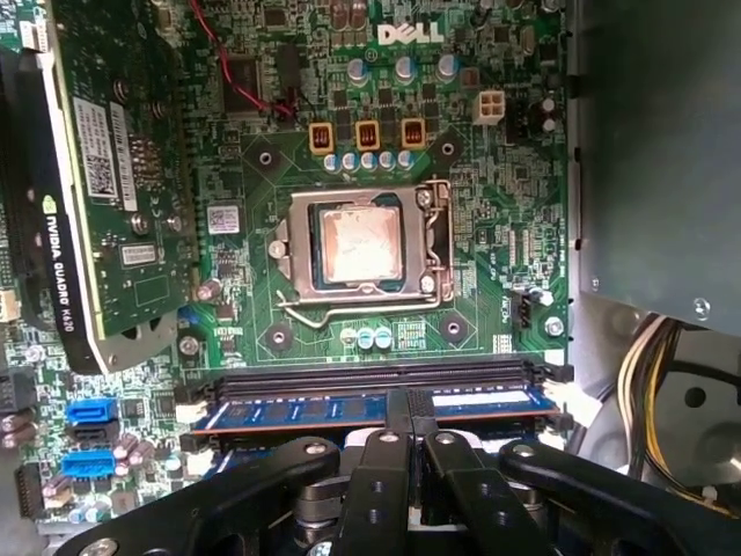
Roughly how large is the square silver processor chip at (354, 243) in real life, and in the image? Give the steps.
Physical size ≈ 3.2 cm
Edge pixels: (322, 245), (400, 242)
Apparent size = sqrt((400 - 322)^2 + (245 - 242)^2) = 78 px
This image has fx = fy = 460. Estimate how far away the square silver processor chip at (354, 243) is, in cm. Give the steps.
Distance = focal length * physical size / apparent size = 460 * 3.2 / 78 = 18.9 cm
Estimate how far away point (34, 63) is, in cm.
11.7
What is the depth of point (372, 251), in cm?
18.9
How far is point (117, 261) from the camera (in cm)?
13.2
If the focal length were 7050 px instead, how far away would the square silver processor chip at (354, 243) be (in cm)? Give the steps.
Distance = focal length * physical size / apparent size = 7050 * 3.2 / 78 = 289.2 cm
